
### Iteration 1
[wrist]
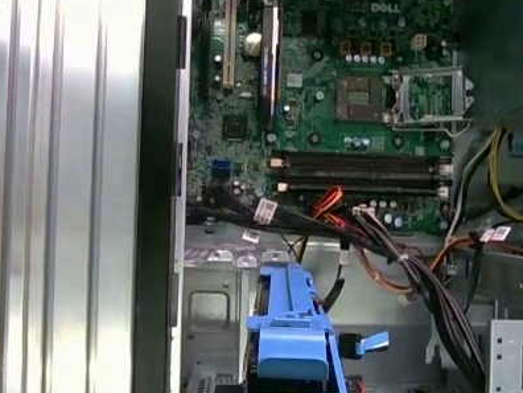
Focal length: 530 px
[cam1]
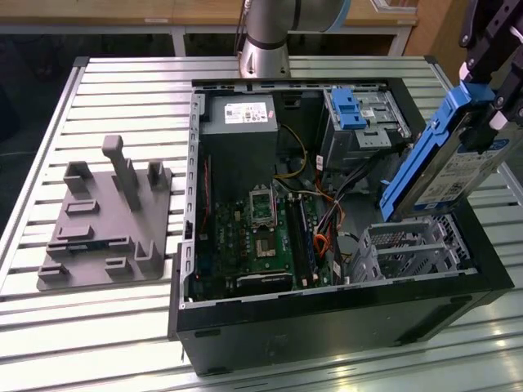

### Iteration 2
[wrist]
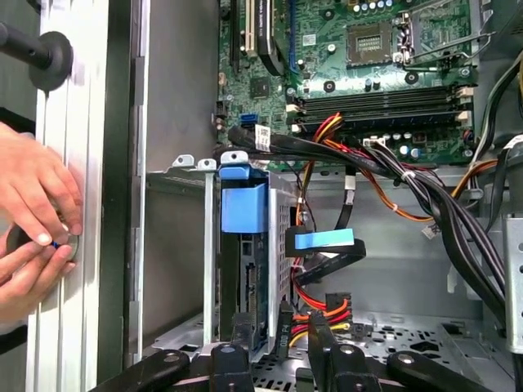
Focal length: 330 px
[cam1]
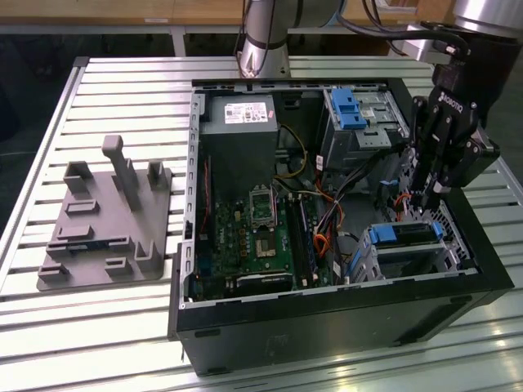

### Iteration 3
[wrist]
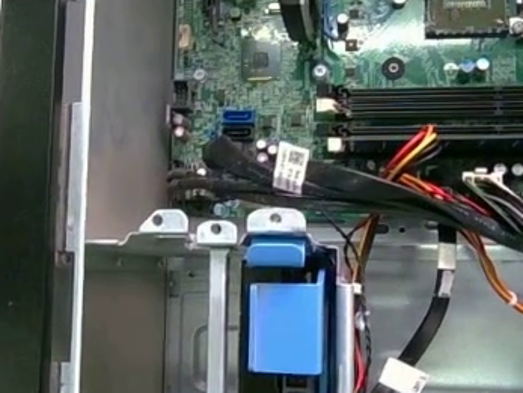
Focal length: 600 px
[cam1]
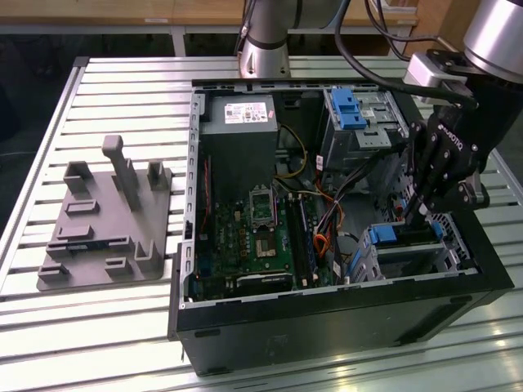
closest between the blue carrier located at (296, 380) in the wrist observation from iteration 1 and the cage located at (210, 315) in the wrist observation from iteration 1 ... The blue carrier
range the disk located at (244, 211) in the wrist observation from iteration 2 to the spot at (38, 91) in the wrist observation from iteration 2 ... 0.437 m
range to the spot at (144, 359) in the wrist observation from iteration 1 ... 0.299 m
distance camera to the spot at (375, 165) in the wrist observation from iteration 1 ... 0.462 m
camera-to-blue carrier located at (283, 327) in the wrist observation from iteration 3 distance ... 0.172 m
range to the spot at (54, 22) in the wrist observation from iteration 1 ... 0.474 m
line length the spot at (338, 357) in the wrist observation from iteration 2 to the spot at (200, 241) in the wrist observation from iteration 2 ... 0.228 m
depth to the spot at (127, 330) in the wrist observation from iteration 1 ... 0.464 m
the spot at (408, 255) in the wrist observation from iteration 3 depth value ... 0.320 m
